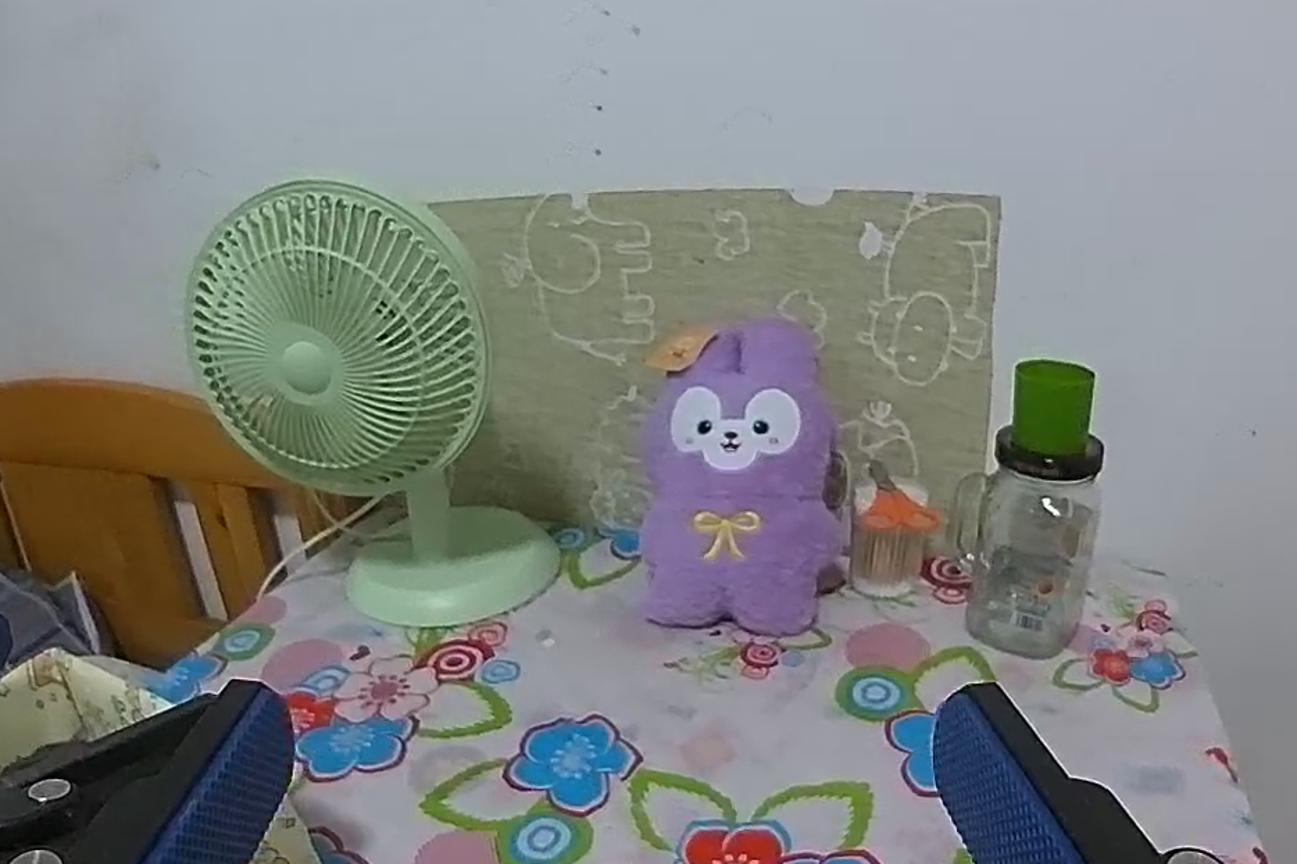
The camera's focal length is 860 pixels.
If the green cap at pixel <1053, 397> is struck on the side facing toward the purple plush toy, which way does it get knocked from the camera's view, right or left? Answer: right
To push the green desk fan closer to the green cap at pixel <1053, 397>, which way in the camera image should the gripper shove it, right or left? Answer: right
If the green desk fan rolls and bumps the purple plush toy, does the purple plush toy get pushed right or left as the camera sees it? Answer: right
